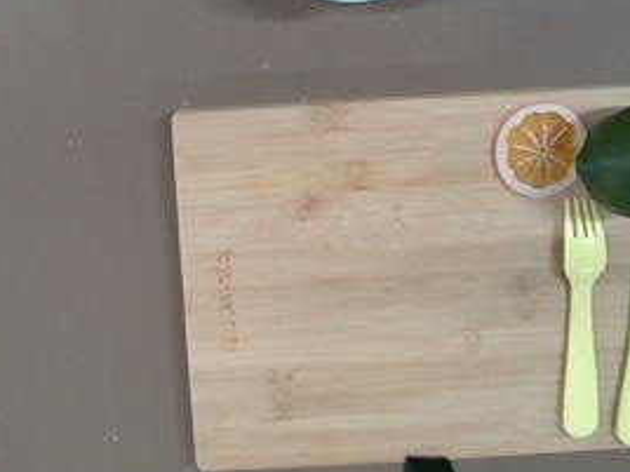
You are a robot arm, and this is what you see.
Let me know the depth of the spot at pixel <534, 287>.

23.4 inches

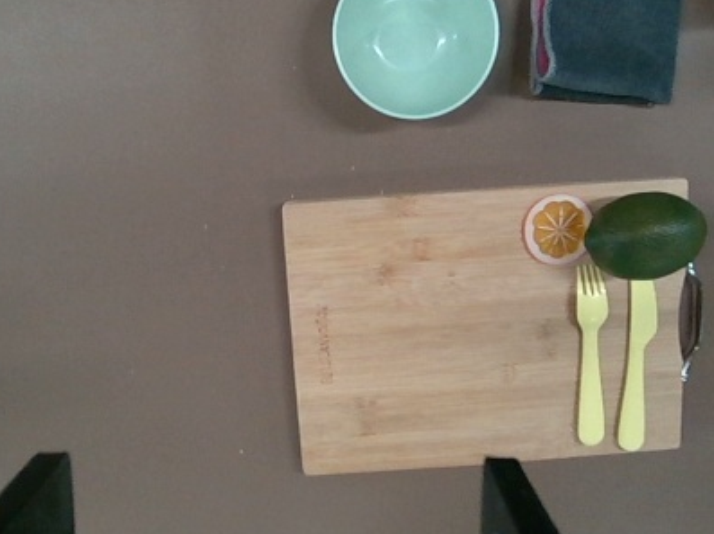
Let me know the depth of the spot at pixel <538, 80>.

20.5 inches

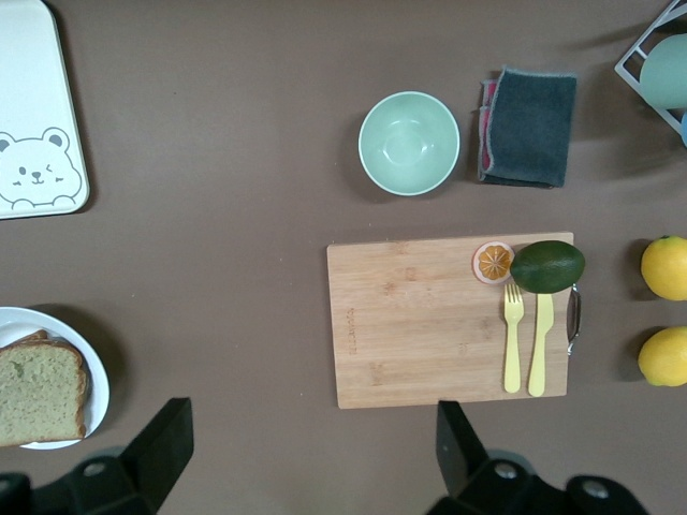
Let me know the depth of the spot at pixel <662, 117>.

21.1 inches

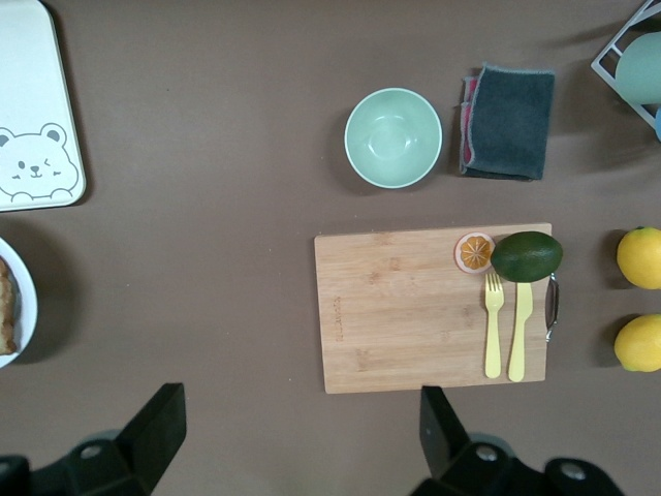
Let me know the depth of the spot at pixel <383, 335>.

22.9 inches

